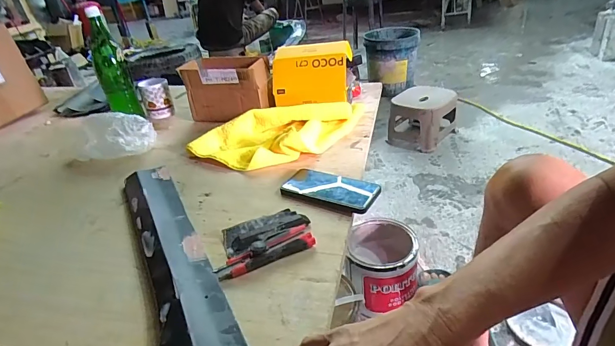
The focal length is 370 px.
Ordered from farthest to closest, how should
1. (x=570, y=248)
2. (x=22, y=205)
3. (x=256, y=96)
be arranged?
(x=256, y=96)
(x=22, y=205)
(x=570, y=248)

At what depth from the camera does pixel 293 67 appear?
0.914 m

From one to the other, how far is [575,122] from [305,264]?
1.567 metres

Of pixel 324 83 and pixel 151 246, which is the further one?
pixel 324 83

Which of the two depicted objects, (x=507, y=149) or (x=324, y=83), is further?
(x=507, y=149)

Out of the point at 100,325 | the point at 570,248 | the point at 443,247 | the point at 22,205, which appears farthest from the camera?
the point at 443,247

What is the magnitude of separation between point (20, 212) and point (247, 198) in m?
0.427

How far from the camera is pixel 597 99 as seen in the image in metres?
1.686

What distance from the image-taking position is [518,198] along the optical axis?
0.465 meters

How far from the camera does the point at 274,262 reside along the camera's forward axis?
1.657 feet

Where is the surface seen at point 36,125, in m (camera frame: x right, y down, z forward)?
(-0.808, -0.143, 1.089)

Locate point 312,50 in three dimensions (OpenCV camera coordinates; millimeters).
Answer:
(14, -308, 920)

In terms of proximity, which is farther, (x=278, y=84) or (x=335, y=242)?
(x=278, y=84)

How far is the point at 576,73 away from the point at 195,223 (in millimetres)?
2288

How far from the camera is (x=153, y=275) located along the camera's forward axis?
0.485m

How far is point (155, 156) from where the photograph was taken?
2.732 feet

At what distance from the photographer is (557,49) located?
2378 mm

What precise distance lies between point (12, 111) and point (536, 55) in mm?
2723

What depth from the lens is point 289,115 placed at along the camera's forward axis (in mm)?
854

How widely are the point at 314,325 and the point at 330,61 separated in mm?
654

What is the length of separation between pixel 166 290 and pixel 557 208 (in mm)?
431

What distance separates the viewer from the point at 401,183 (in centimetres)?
133.4

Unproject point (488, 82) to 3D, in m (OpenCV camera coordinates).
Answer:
(1.018, -0.509, 2.058)
